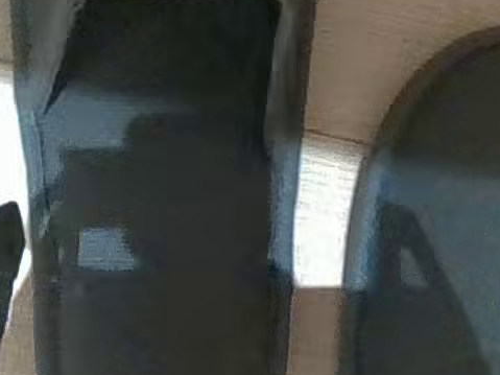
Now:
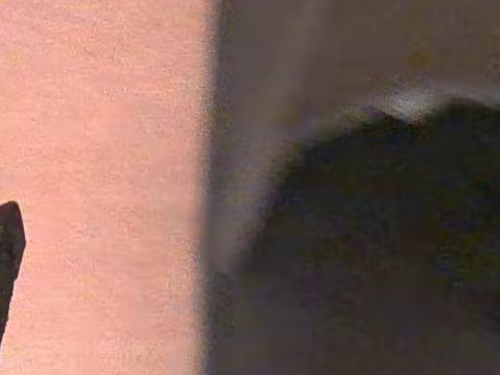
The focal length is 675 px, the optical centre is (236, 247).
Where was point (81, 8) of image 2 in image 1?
out of view
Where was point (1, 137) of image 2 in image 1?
out of view
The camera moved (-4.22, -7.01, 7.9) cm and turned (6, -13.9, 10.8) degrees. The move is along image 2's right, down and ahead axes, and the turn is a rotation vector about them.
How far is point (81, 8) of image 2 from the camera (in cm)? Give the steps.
Match in image 1: out of view, so can't triangulate
Estimated depth ≈ 20.8 cm
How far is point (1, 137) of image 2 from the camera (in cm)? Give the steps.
Match in image 1: out of view, so can't triangulate
Estimated depth ≈ 20.6 cm
